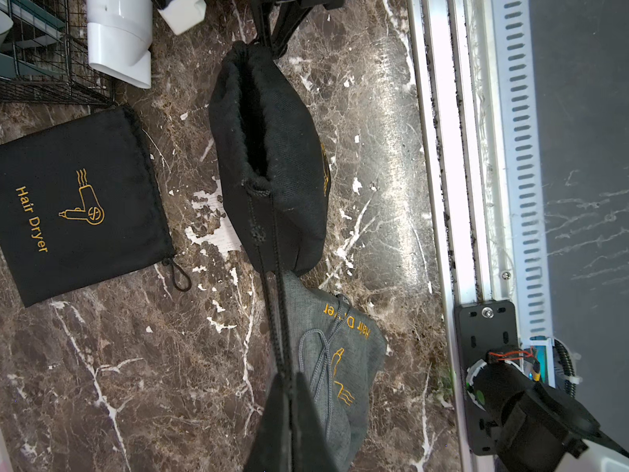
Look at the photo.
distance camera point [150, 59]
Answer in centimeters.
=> 32.5 centimeters.
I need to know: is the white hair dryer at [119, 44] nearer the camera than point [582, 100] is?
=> Yes.
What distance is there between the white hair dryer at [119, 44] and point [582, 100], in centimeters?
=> 54.1 centimeters.
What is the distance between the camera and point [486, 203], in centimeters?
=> 35.5 centimeters.
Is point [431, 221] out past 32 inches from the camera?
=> No.
